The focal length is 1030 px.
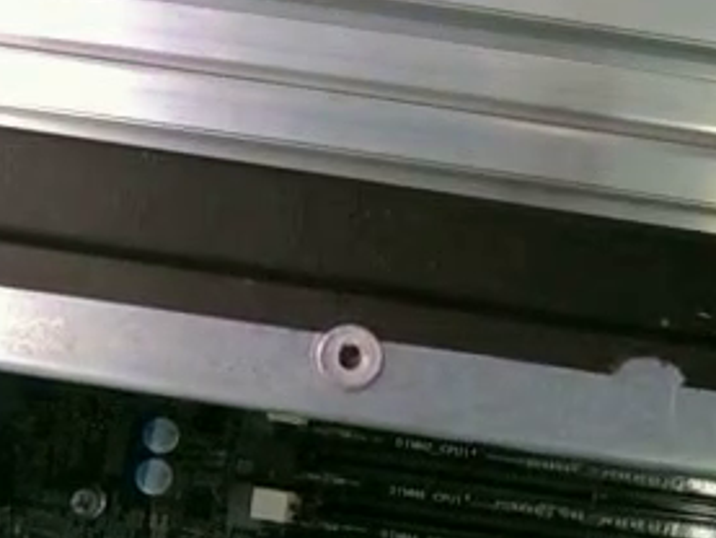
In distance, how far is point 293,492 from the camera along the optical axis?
0.21 m

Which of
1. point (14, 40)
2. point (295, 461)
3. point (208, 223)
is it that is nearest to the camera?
point (208, 223)

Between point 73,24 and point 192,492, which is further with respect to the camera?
point 73,24

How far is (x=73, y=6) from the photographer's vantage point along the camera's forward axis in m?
0.26

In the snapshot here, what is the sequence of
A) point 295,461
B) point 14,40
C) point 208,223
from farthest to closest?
point 14,40, point 295,461, point 208,223

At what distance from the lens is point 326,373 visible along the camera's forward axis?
78 mm

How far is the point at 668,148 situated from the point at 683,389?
19.2 cm

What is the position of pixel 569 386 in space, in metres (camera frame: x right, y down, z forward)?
(0.016, 0.009, 0.079)

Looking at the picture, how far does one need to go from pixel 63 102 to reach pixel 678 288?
204 millimetres

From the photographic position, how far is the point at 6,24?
0.834 ft

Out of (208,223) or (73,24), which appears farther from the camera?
(73,24)

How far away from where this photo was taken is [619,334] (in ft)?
0.26

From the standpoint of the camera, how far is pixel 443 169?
0.840 ft

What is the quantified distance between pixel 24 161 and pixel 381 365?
0.03 meters

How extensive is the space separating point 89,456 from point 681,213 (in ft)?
0.51

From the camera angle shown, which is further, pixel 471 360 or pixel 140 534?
pixel 140 534

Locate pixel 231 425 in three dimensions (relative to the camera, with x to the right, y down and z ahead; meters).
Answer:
(-0.028, 0.035, 0.225)

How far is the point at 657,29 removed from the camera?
10.27 inches

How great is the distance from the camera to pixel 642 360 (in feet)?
0.26

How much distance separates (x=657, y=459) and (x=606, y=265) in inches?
0.61

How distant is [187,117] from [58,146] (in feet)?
0.59

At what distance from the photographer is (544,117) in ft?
0.85

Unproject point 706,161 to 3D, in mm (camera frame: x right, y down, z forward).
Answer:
(87, -26, 259)
